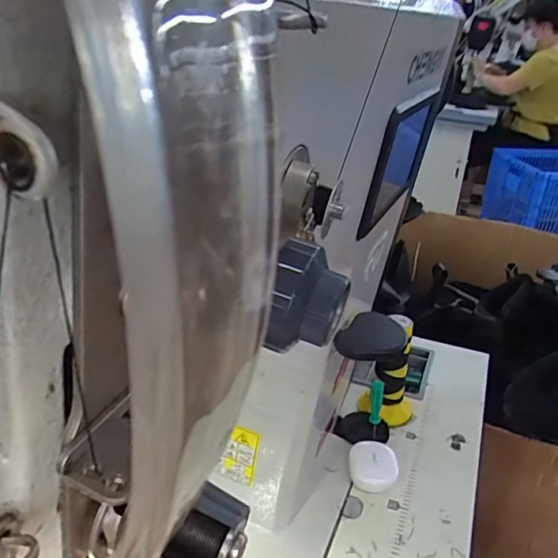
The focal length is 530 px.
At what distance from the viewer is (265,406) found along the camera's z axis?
1.328ft

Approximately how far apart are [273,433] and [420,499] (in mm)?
191

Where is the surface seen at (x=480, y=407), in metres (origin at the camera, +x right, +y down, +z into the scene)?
(0.238, 0.151, 0.625)

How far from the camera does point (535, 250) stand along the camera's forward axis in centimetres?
144.0

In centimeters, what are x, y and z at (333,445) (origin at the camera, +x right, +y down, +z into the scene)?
(5.9, 17.7, 56.5)

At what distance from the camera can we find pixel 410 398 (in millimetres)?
641

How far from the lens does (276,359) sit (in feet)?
1.269

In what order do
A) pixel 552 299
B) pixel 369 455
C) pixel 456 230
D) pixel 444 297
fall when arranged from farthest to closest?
pixel 456 230 > pixel 444 297 > pixel 552 299 > pixel 369 455

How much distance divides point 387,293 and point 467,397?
0.475 m

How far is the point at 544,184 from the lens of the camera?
2245 millimetres

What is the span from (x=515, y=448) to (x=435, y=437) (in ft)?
0.554

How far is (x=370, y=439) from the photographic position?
55.0 cm

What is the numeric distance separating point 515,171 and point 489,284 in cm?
118.7

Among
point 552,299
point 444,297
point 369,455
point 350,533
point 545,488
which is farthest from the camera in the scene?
point 444,297

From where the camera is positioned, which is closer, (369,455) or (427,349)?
(369,455)

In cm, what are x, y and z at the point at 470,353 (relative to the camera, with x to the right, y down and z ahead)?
(26.4, 10.3, 72.9)

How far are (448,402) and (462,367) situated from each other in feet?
0.263

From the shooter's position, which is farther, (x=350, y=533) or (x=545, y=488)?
(x=545, y=488)

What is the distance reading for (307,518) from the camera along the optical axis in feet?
1.580

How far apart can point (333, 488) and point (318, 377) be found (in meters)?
0.185

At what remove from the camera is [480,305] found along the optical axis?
928 mm

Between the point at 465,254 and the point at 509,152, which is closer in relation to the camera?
the point at 465,254

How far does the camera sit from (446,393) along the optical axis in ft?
2.143
